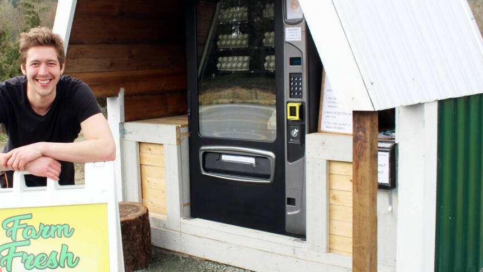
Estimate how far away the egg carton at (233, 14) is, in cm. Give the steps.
Opposite edges: (219, 14), (247, 13)
Physical size ≈ 21.4 cm
Size in pixels = √((247 - 219)² + (14 - 13)²) = 28 px
Focal length ≈ 530 px
Distance = focal length × physical size / size in pixels = 530 × 21.4 / 28 = 405.1 cm
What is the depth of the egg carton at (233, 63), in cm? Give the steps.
Opposite edges: (216, 64), (249, 63)
Physical size ≈ 25.2 cm
Size in pixels = √((249 - 216)² + (64 - 63)²) = 33 px
Distance = focal length × physical size / size in pixels = 530 × 25.2 / 33 = 404.7 cm
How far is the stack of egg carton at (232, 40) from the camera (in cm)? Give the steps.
Opposite edges: (216, 42), (248, 40)
Physical size ≈ 24.1 cm
Size in pixels = √((248 - 216)² + (42 - 40)²) = 32 px
Distance = focal length × physical size / size in pixels = 530 × 24.1 / 32 = 399.2 cm
